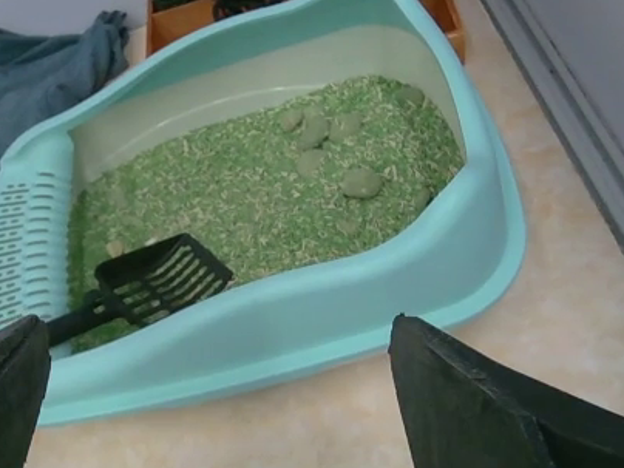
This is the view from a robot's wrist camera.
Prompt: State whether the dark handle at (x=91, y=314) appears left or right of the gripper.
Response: left

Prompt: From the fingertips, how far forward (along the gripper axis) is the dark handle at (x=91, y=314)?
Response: about 8.1 inches

